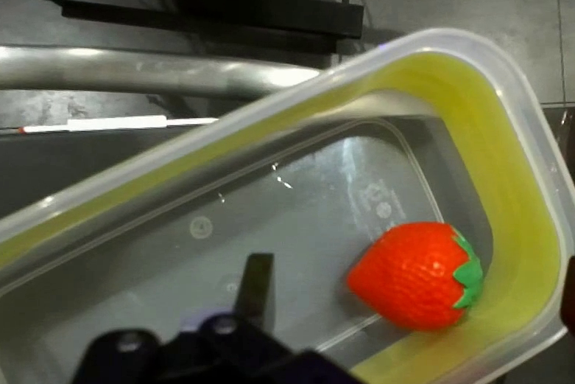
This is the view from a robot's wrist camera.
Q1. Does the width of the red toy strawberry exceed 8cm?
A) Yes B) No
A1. B

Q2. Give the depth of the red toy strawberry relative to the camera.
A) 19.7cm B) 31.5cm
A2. A

